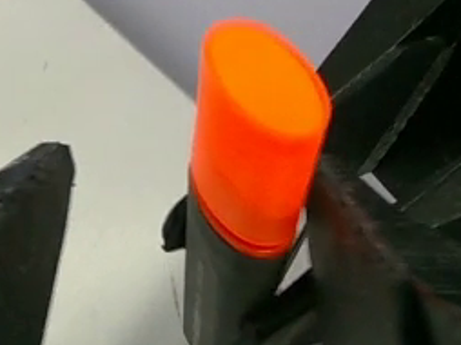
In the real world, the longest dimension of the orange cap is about 4.0 centimeters.
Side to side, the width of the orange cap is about 2.1 centimeters.
